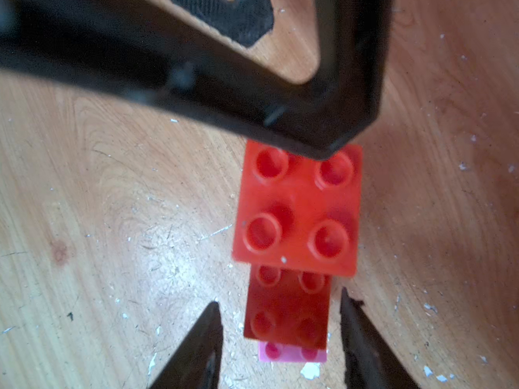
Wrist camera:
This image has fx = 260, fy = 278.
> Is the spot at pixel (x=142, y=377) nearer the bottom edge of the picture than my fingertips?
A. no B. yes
B
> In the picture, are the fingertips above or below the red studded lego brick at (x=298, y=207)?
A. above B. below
B
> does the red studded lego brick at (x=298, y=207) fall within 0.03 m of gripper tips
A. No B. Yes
A
